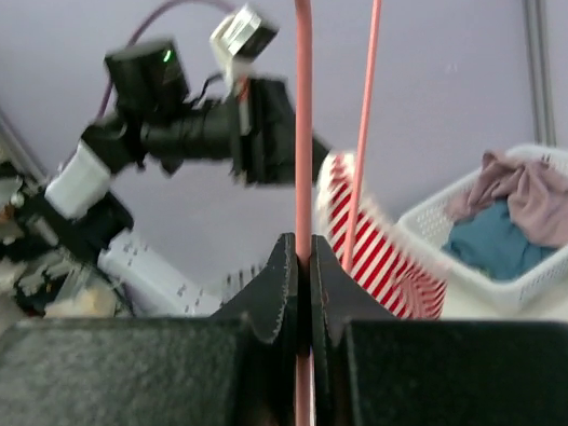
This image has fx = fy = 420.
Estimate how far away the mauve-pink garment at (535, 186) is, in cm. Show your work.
Real size ≈ 11.8 cm
Edges: (523, 231), (543, 161)
Size in pixels = √((543 − 523)² + (231 − 161)²) = 73 px
Depth = focal length × real size / size in pixels = 420 × 11.8 / 73 = 67.9 cm
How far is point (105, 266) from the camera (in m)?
0.596
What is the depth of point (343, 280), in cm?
10.0
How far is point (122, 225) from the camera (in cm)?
61.8
